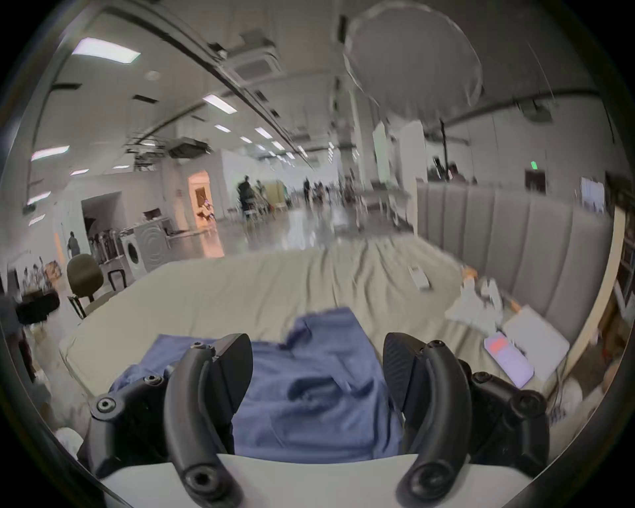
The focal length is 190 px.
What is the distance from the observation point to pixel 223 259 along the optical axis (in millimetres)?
1123

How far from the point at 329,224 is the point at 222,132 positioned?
638.1cm

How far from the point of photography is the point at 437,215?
2.831 feet

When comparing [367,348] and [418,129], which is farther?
[418,129]

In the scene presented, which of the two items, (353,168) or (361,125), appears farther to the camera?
(353,168)

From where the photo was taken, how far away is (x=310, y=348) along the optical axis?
0.413 meters

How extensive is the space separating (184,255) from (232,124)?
19.762ft

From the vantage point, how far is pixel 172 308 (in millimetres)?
601

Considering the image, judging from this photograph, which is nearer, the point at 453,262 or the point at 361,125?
the point at 453,262

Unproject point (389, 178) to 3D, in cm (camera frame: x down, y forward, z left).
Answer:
(-159.7, 357.9, -150.1)

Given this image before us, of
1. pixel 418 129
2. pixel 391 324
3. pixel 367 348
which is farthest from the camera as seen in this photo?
pixel 418 129

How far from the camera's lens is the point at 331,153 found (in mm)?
6983

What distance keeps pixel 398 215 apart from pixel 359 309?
3941 mm

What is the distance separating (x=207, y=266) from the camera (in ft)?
3.386

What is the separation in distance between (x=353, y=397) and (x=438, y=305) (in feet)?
1.268

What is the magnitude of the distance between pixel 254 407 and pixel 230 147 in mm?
8619

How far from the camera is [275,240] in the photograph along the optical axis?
139.33 inches

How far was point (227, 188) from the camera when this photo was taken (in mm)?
6552

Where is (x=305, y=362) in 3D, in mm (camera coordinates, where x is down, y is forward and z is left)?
(242, 372, 28)

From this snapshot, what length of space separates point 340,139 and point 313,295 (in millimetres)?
7867

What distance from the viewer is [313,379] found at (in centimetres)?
32.4

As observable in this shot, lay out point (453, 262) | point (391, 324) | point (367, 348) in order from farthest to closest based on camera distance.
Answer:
point (453, 262) → point (391, 324) → point (367, 348)

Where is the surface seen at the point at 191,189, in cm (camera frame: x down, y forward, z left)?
(-271.3, 640.9, 529.8)
